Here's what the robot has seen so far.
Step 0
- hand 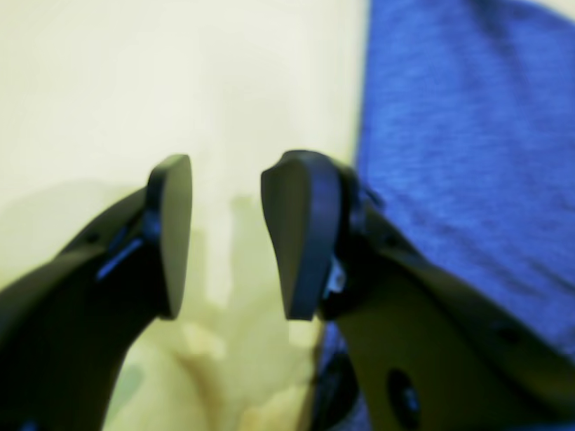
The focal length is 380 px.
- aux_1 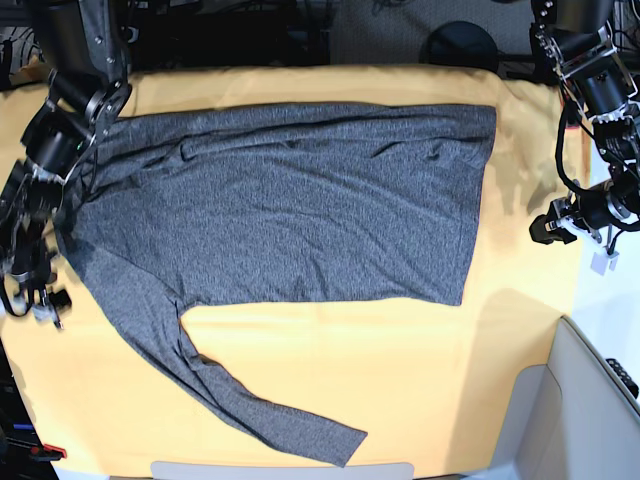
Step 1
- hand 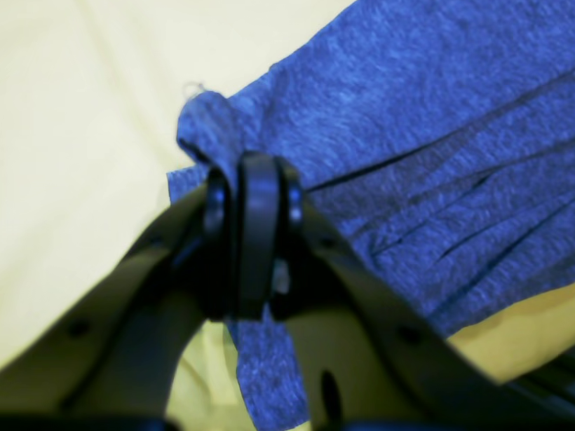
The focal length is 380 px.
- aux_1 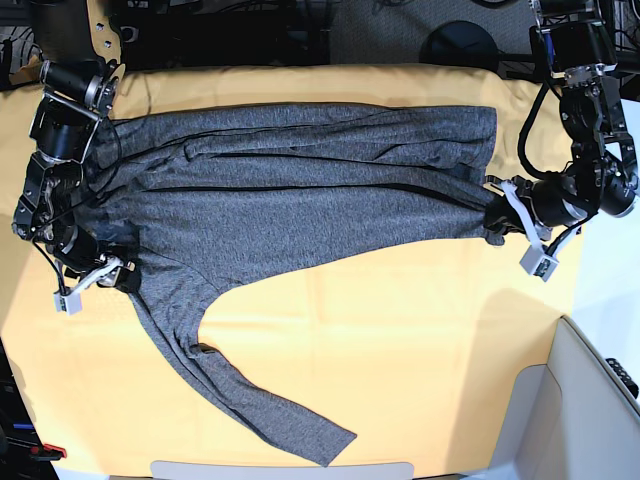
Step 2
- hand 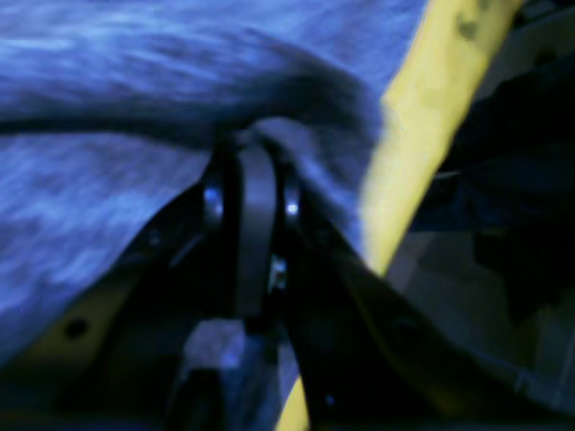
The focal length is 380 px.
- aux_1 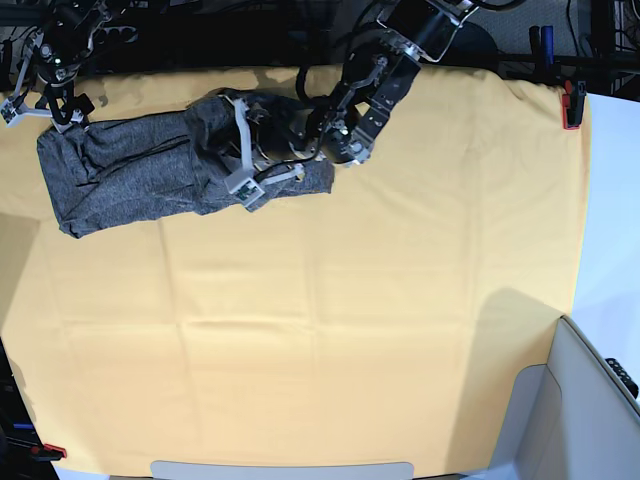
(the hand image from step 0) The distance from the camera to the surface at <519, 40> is 287 mm.
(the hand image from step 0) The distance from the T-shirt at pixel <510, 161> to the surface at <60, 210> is 297 mm.
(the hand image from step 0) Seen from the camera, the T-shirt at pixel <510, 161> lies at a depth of 294 mm.
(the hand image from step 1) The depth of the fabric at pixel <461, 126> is 227 mm.
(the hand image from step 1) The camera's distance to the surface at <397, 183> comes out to 208 mm.
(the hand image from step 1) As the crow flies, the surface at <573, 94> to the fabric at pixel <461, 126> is 85 mm.
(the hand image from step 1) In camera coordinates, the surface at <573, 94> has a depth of 251 mm.
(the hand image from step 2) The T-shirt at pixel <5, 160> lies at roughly 98 mm from the camera.
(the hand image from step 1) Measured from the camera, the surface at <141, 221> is 210 mm away.
